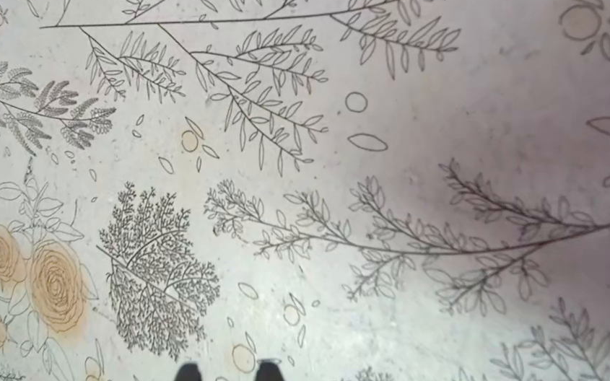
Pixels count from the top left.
- Depth to the spot at pixel (x=388, y=0), please. Report lengths in mm. Just the number.
= 136
- Depth to the spot at pixel (x=390, y=284), please. Report lengths in mm. Just the number.
= 150
- Depth to the spot at pixel (x=195, y=77), please. Report lengths in mm. Just the number.
= 165
- Depth to the spot at pixel (x=417, y=222), please. Report lengths in mm. Just the number.
= 144
- Depth to the spot at pixel (x=73, y=12), please. Report lengths in mm. Just the number.
= 185
- Depth to the spot at pixel (x=482, y=349), please. Report lengths in mm. Just the number.
= 143
- What's the as-the-crow-flies distance from the spot at pixel (x=195, y=77) to the spot at pixel (x=388, y=0) in mm? Just the number.
= 70
